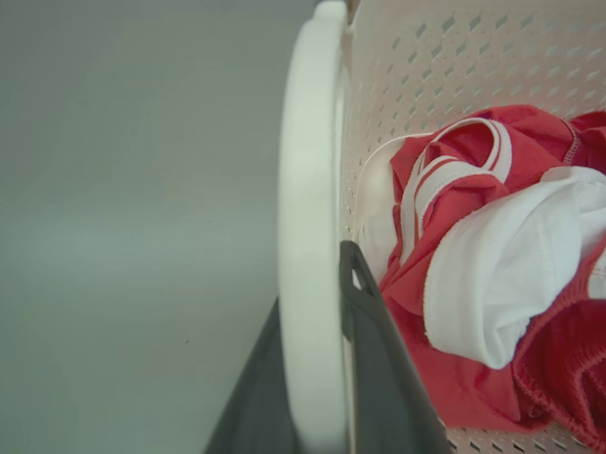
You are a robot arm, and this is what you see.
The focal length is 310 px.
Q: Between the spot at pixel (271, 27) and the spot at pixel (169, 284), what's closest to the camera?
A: spot at pixel (169, 284)
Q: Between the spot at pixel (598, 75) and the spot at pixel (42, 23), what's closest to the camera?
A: spot at pixel (598, 75)
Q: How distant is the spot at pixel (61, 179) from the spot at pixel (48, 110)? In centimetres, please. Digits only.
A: 9.2
